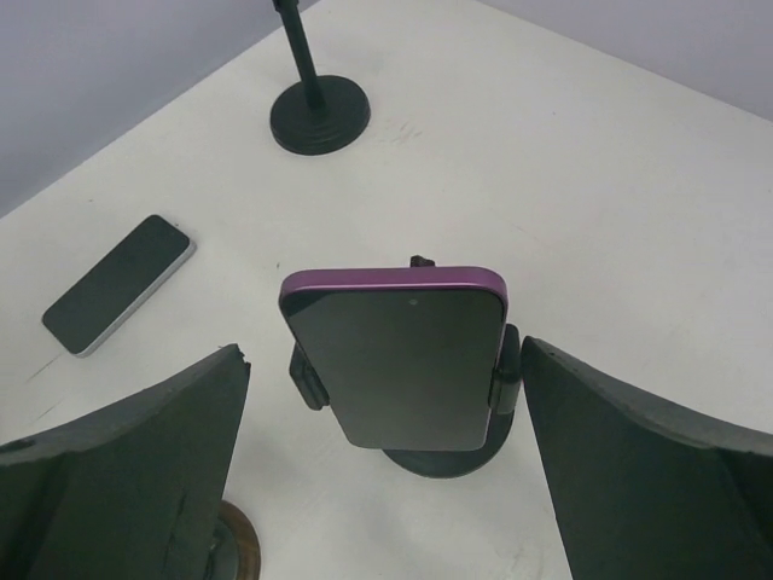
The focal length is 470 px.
1. The phone stand or the spare phone: which one is farther away from the camera? Use a full sentence.
Out of the phone stand and the spare phone, the one further from the camera is the spare phone.
2. What is the real-world size of the spare phone at its longest? Use a full sentence.
Taking its longest dimension, the spare phone measures about 14 centimetres.
